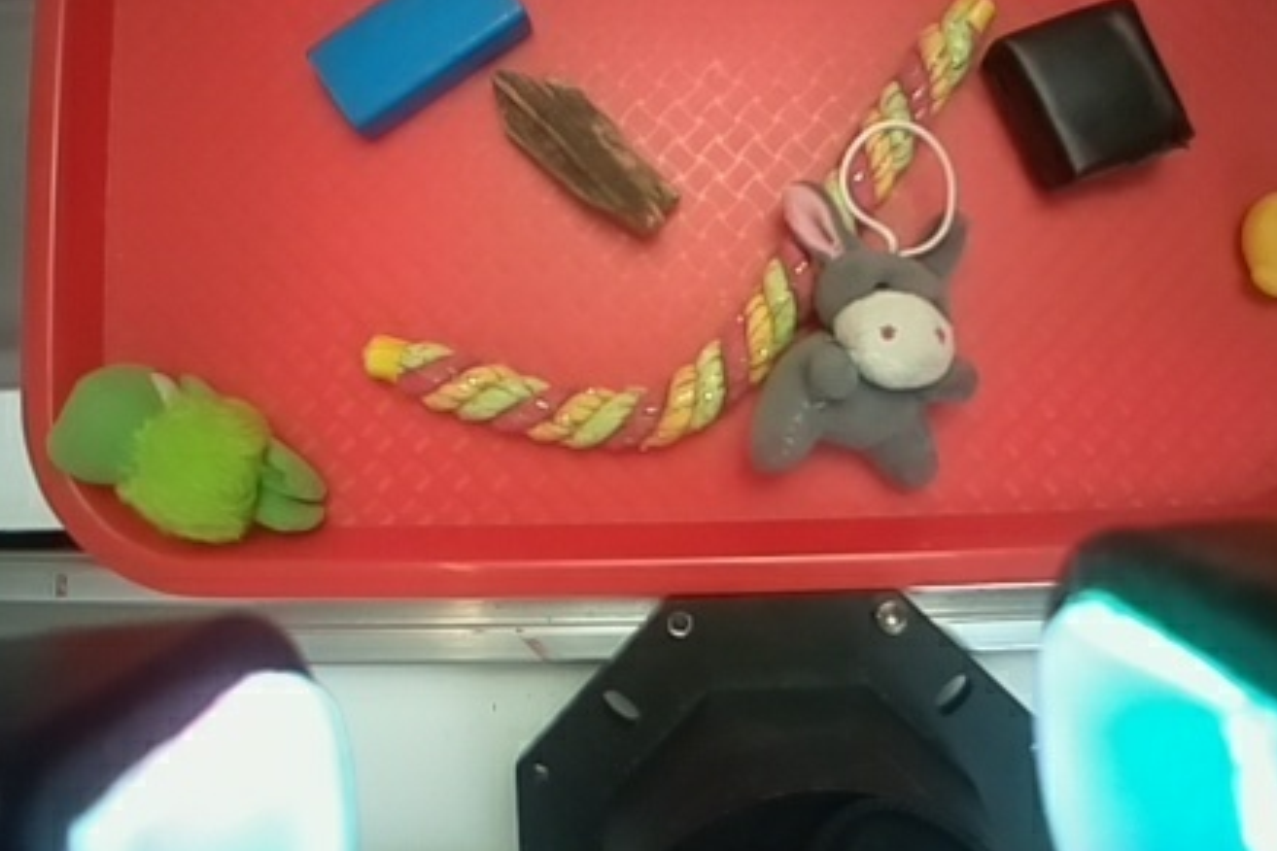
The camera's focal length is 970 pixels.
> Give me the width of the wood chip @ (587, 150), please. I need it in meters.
roughly 0.025 meters
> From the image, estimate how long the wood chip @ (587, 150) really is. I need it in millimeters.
roughly 66 millimeters
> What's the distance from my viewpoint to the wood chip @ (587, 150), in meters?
roughly 0.277 meters
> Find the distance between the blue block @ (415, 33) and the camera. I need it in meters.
roughly 0.279 meters
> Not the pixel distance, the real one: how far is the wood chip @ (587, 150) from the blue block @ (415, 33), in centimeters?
roughly 6.2 centimeters
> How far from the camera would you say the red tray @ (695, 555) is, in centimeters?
roughly 27.3 centimeters
